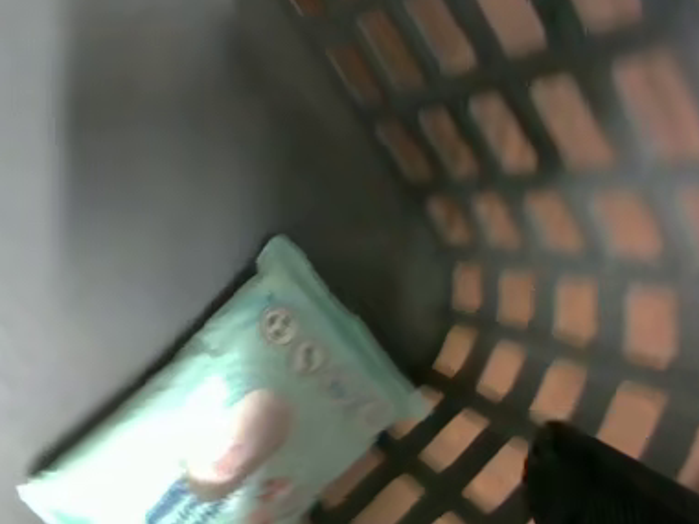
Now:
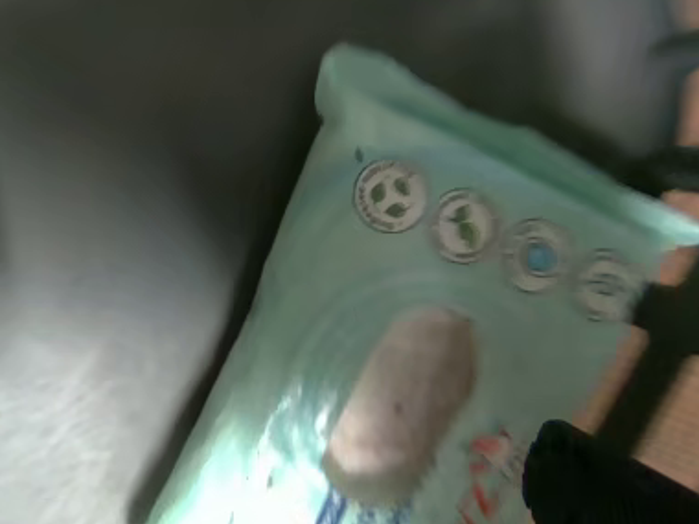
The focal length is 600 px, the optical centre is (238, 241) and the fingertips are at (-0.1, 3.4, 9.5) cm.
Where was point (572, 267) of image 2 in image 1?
[354, 402]
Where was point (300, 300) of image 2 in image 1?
[209, 360]
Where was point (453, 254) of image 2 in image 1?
[297, 368]
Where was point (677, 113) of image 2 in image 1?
[440, 348]
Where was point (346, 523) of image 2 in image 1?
[181, 505]
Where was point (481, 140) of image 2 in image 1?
[332, 315]
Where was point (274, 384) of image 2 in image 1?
[172, 404]
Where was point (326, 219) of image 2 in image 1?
[240, 322]
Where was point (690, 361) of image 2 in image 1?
[395, 477]
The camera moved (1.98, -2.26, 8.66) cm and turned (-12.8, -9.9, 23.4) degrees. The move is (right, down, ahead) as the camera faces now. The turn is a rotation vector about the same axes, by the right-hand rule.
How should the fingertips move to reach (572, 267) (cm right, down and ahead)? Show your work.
Same point in image 1: (354, 402)
Lens distortion: small
Without the rotation = (354, 402) rotated by (12.8, 9.9, -23.4) degrees = (490, 191)
Shift in x = 490 - 572 = -82 px
Pixels from centre = 490 - 238 = 252 px
Depth = (focal length * move right - pixels from centre * move ahead) / shift = (600 * 1.98 - 252 * 8.66) / (-82) = (1188 - 2182.32) / (-82) = -994.32 / (-82) = 12.1 cm
Right of the camera = (x - centre x) * depth / focal length = (572 - 238) * 12.1 / 600 = 6.7 cm
Down from the camera = (y - centre y) * depth / focal length = (267 - 241) * 12.1 / 600 = 0.5 cm
From the fingertips = (right, down, depth) - fingertips = (6.7, 0.5, 12.1) - (-0.1, 3.4, 9.5) = (6.8, -2.9, 2.6) cm
If I closed now, would that point be between the fingertips? no
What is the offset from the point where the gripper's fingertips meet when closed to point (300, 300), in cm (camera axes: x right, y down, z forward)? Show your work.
Same point in image 1: (209, 360)
Lens distortion: small
Without the rotation = (209, 360) rotated by (12.8, 9.9, -23.4) degrees = (333, 209)
Shift in y = 209 - 300 = -91 px
Pixels from centre = 209 - 241 = -32 px
Depth = (focal length * move down - pixels from centre * move ahead) / shift = (600 * (-2.26) - (-32) * 8.66) / (-91) = (-1356 - (-277.12)) / (-91) = -1078.88 / (-91) = 11.9 cm
Right of the camera = (x - centre x) * depth / focal length = (300 - 238) * 11.9 / 600 = 1.2 cm
Down from the camera = (y - centre y) * depth / focal length = (300 - 241) * 11.9 / 600 = 1.2 cm
From the fingertips = (right, down, depth) - fingertips = (1.2, 1.2, 11.9) - (-0.1, 3.4, 9.5) = (1.3, -2.2, 2.4) cm
If I closed now, would that point be between the fingertips? no
